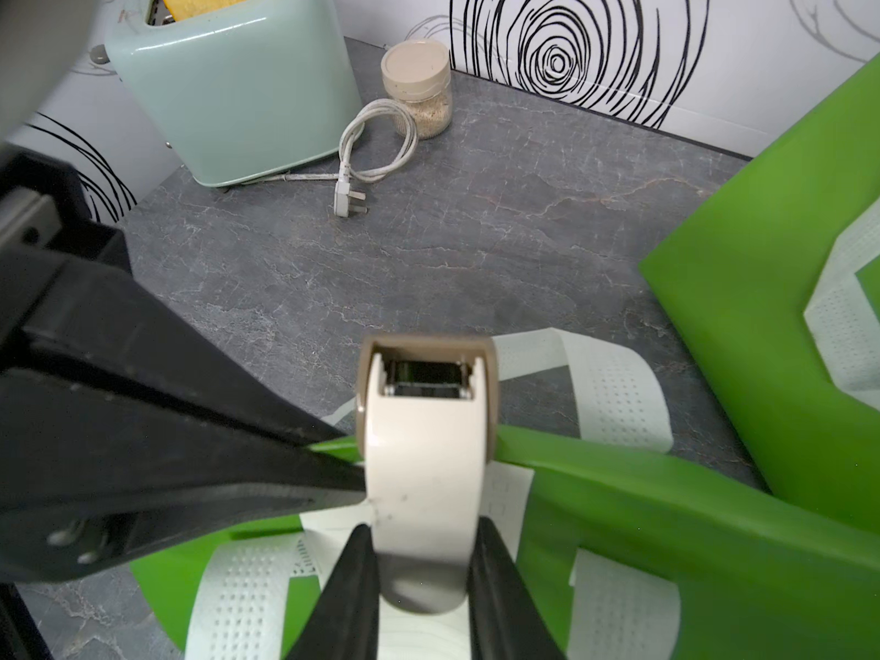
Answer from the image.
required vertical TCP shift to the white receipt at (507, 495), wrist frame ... up by 0.8 cm
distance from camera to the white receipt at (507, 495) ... 9.7 cm
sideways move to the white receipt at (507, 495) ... right by 2.2 cm
